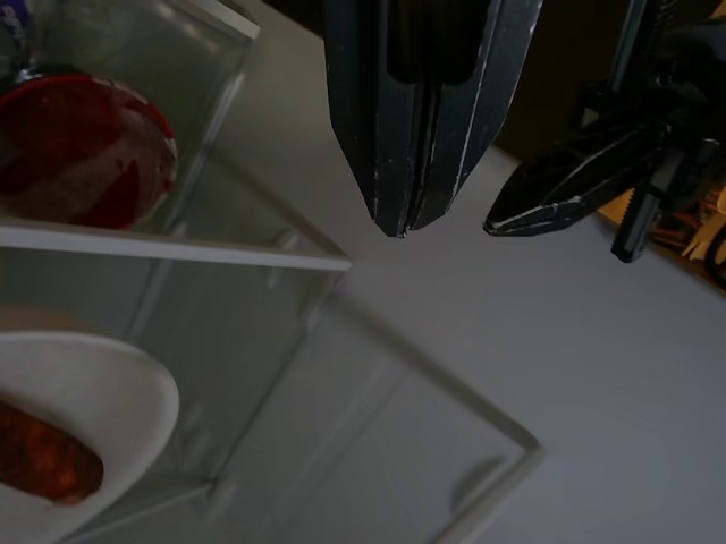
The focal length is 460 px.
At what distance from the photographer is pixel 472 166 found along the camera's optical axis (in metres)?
0.086

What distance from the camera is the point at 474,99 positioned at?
0.234 ft

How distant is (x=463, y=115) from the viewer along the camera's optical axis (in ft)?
0.241

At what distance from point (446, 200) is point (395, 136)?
23 millimetres

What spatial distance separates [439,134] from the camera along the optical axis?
0.075 meters

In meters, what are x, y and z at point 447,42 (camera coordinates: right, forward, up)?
(0.012, 0.067, 0.033)

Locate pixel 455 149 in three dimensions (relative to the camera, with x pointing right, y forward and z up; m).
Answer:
(0.016, 0.080, 0.020)

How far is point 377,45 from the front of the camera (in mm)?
66

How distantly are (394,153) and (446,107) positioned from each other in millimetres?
12

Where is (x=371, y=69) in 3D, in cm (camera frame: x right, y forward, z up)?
(0.1, 6.9, 3.0)

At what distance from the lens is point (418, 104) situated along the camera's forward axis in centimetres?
7.2

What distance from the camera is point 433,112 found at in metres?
0.072

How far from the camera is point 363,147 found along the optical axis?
80mm

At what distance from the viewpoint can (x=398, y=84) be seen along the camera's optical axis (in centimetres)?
6.8
